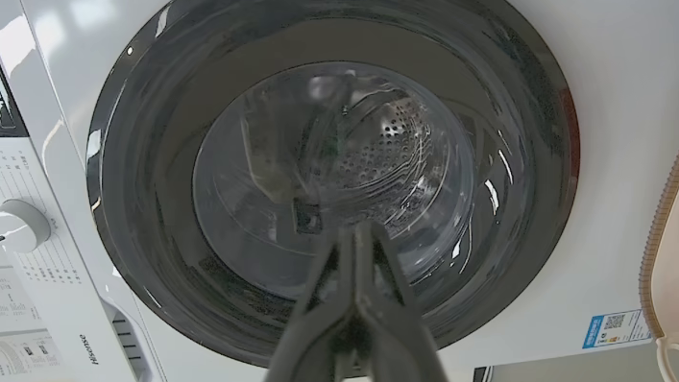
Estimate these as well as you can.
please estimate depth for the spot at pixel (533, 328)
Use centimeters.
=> 67.9 centimeters.
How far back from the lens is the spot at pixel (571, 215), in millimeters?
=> 575 millimeters.
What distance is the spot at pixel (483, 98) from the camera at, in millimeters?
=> 485 millimeters.
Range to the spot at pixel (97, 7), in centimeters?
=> 44.2 centimeters.
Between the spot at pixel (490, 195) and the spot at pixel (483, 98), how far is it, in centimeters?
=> 12.2 centimeters.
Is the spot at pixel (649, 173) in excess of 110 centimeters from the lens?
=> No.
